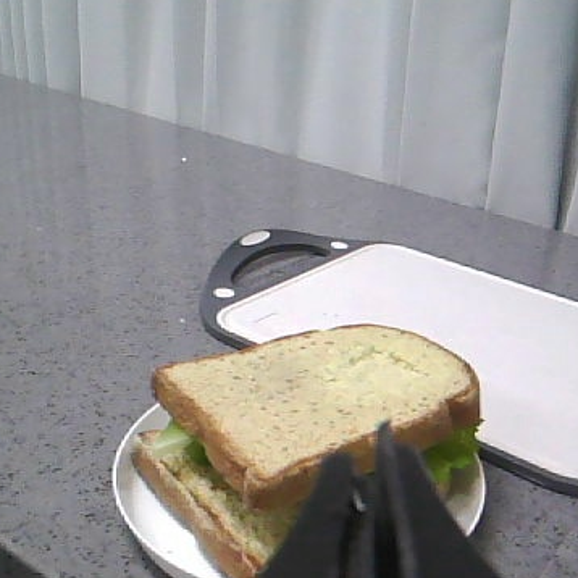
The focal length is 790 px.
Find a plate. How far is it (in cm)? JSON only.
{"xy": [170, 543], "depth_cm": 36.3}
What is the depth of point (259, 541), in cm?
33.7
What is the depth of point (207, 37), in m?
1.032
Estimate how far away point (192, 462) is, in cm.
38.2
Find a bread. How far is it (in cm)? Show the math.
Pixel: (281, 402)
Edges: (201, 441), (475, 377)
Apparent size = √((475 − 201)² + (441 − 377)²) = 281 px
True size ≈ 13.7 cm
Distance = focal length × true size ÷ apparent size = 790 × 13.7 ÷ 281 = 38.5 cm
